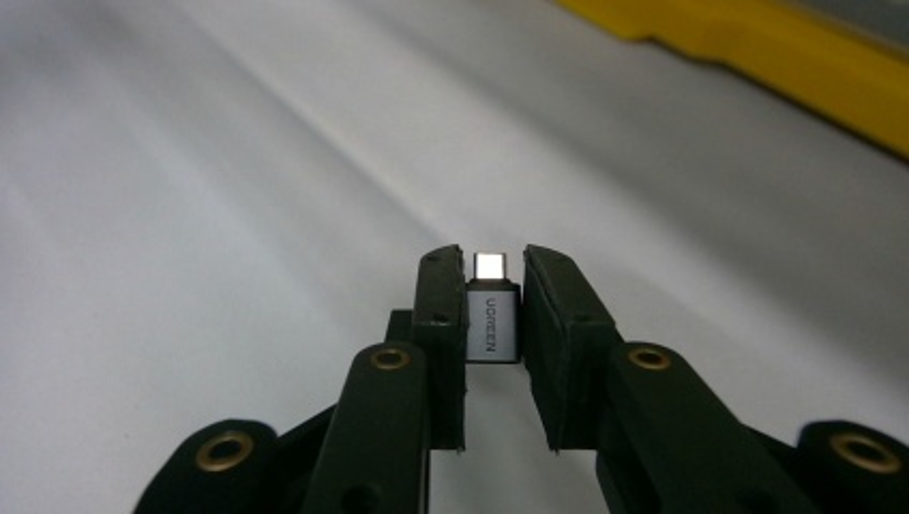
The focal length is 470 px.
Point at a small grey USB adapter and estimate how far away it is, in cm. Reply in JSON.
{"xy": [494, 294], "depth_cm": 9.4}
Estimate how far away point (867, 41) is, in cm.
11.9
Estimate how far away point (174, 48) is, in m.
0.18
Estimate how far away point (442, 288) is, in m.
0.09
